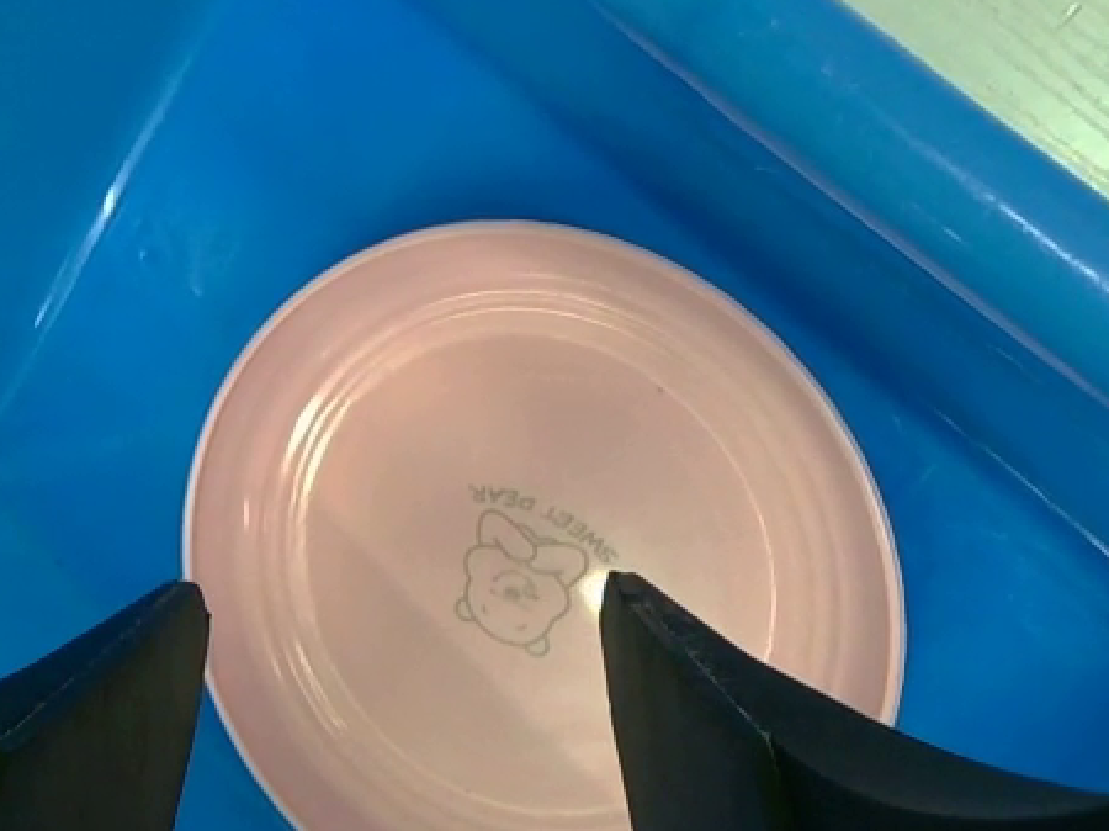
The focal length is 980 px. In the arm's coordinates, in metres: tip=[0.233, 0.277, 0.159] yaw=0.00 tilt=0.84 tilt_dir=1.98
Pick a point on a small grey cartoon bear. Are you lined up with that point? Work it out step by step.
Small grey cartoon bear: at (521, 575)
Where the gripper would land if lowered vertically: (591, 501)
Gap right in the picture ≈ -0.019 m
Gap up in the picture ≈ -0.021 m
Picture right, in the arm's axes = (cos(yaw), sin(yaw)) = (cos(0.00), sin(0.00)) = (1.000, 0.000)
Picture up, in the arm's axes = (-sin(yaw), cos(yaw)) = (0.000, 1.000)
Move = gap right × picture right + gap up × picture up = -0.019 × (1.000, 0.000) + (-0.021) × (0.000, 1.000) = (-0.019, -0.021) m
Target = tip + move = (0.233, 0.277) + (-0.019, -0.021) = (0.214, 0.256) m
Length of the move = √((-0.019)² + (-0.021)²) = 0.028 m
Lined up (within 0.02 m)? 0.028 ≥ 0.02, so no
